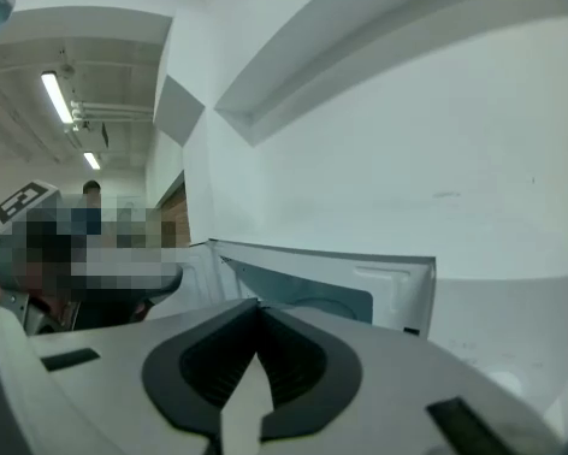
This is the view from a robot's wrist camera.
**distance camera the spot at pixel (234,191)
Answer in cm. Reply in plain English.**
From the viewpoint of this photo, the spot at pixel (234,191) is 61.5 centimeters away.

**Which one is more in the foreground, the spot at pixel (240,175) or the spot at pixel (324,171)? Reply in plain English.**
For the spot at pixel (240,175) versus the spot at pixel (324,171), closer to the camera is the spot at pixel (324,171).

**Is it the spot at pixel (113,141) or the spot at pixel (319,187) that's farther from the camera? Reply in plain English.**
Measured from the camera, the farther of the spot at pixel (113,141) and the spot at pixel (319,187) is the spot at pixel (113,141).

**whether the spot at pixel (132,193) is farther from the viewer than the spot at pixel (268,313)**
yes

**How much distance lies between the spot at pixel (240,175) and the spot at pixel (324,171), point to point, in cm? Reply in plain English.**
The vector from the spot at pixel (240,175) to the spot at pixel (324,171) has a length of 31.7 centimeters.

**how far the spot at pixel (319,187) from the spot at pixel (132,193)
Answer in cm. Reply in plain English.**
The straight-line distance between the spot at pixel (319,187) and the spot at pixel (132,193) is 473.7 centimeters.

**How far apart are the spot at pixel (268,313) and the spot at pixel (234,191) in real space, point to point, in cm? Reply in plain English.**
The real-world distance between the spot at pixel (268,313) and the spot at pixel (234,191) is approximately 57.5 centimeters.

